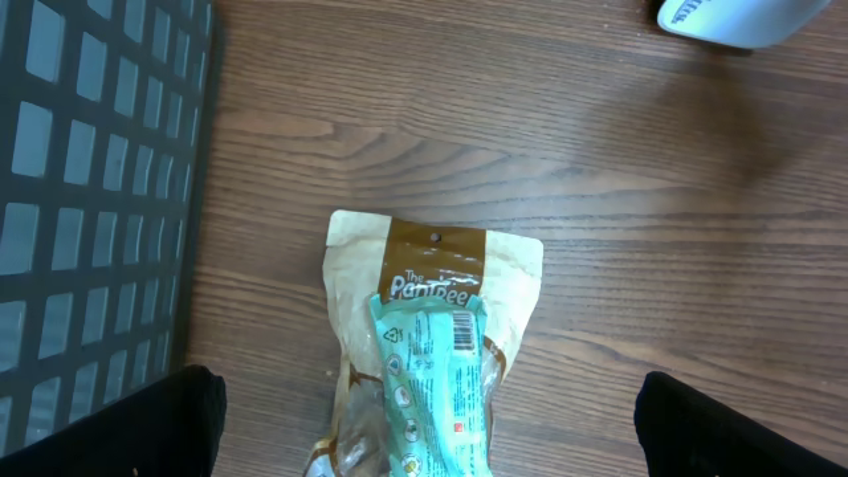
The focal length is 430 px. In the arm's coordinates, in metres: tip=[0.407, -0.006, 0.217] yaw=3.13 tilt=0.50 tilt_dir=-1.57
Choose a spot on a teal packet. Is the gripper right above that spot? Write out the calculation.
Teal packet: at (444, 384)
Spot straight below the gripper: (425, 303)
Error right in the image ≈ 0.012 m
Error up in the image ≈ -0.049 m
Image right, in the arm's axes = (cos(yaw), sin(yaw)) = (cos(3.13), sin(3.13)) = (-1.000, 0.012)
Image up, in the arm's axes = (-sin(yaw), cos(yaw)) = (-0.012, -1.000)
Move = error right × image right + error up × image up = 0.012 × (-1.000, 0.012) + (-0.049) × (-0.012, -1.000) = (-0.011, 0.049) m
New position = tip + move = (0.407, -0.006) + (-0.011, 0.049) = (0.396, 0.043) m
Distance to move = √((-0.011)² + 0.049²) = 0.050 m
Lined up (within 0.02 m)? 0.050 ≥ 0.02, so no
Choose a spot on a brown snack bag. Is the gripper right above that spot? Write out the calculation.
Brown snack bag: at (437, 265)
Spot straight below the gripper: (425, 303)
Error right in the image ≈ 0.008 m
Error up in the image ≈ 0.023 m
Image right, in the arm's axes = (cos(yaw), sin(yaw)) = (cos(3.13), sin(3.13)) = (-1.000, 0.012)
Image up, in the arm's axes = (-sin(yaw), cos(yaw)) = (-0.012, -1.000)
Move = error right × image right + error up × image up = 0.008 × (-1.000, 0.012) + 0.023 × (-0.012, -1.000) = (-0.008, -0.023) m
New position = tip + move = (0.407, -0.006) + (-0.008, -0.023) = (0.399, -0.029) m
Distance to move = √((-0.008)² + (-0.023)²) = 0.024 m
Lined up (within 0.02 m)? 0.024 ≥ 0.02, so no
